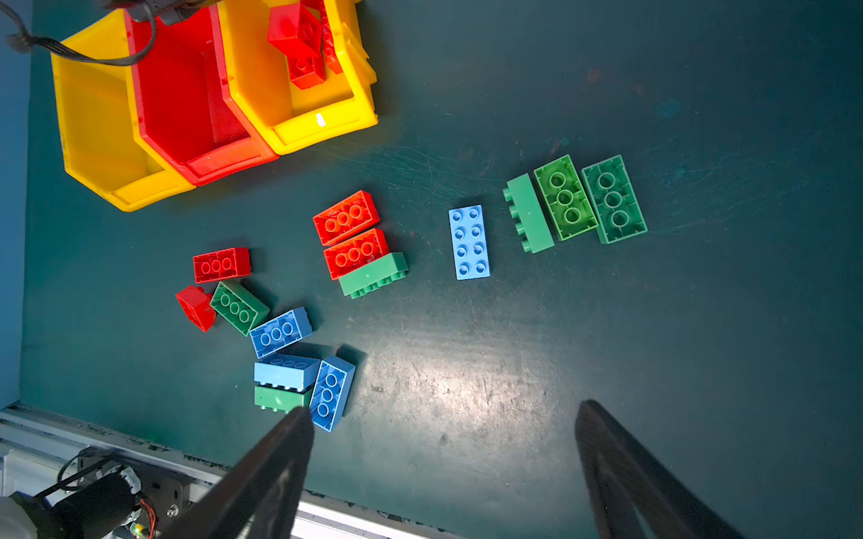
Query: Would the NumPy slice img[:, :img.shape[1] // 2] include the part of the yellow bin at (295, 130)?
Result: yes
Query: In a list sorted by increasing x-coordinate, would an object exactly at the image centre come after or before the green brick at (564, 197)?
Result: before
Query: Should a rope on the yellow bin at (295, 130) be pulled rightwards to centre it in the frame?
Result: yes
